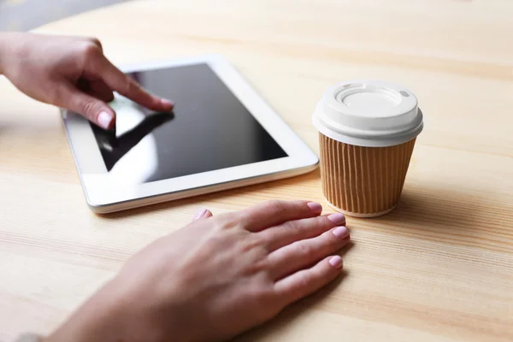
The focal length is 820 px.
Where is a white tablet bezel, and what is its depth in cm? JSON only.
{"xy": [188, 183], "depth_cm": 65.9}
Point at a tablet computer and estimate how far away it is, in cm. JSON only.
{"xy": [185, 138], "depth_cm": 72.6}
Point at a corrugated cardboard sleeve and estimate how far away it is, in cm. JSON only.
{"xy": [363, 176], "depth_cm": 61.0}
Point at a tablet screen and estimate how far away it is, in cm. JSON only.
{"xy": [183, 130], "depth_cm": 73.9}
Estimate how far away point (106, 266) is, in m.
0.59
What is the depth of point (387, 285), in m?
0.57
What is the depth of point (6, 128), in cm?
75.6
